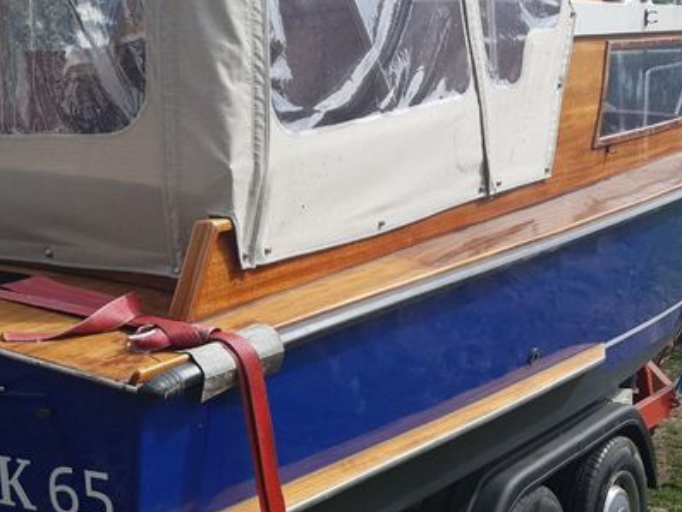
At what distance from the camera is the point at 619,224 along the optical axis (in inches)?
169

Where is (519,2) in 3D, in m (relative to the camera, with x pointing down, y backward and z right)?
(-0.77, -4.06, 0.54)

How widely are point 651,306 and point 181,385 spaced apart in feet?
9.69

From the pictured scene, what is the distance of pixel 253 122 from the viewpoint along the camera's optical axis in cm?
283

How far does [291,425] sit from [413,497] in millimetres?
646

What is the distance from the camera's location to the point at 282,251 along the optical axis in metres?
2.94

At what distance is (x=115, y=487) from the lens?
2.35 metres

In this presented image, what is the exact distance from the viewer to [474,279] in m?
3.40

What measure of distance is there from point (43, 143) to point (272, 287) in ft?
2.12

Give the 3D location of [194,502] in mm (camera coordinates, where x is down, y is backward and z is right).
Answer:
(486, -2510, -287)

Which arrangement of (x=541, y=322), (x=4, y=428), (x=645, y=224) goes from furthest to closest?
(x=645, y=224)
(x=541, y=322)
(x=4, y=428)

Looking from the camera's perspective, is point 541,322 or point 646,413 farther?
point 646,413

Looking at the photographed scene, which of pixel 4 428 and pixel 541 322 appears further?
pixel 541 322

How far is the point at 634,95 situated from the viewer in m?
4.99

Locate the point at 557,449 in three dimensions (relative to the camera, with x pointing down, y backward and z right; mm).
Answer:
(599, -4062, 662)

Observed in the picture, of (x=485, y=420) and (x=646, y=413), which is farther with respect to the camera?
(x=646, y=413)

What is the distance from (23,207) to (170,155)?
472 mm

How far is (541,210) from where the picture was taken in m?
4.06

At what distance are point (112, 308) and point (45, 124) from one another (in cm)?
68

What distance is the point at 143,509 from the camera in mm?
2354

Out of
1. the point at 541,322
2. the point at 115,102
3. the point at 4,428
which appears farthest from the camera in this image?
the point at 541,322

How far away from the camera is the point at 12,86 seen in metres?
3.15

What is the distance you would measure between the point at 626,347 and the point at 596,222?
0.79 meters
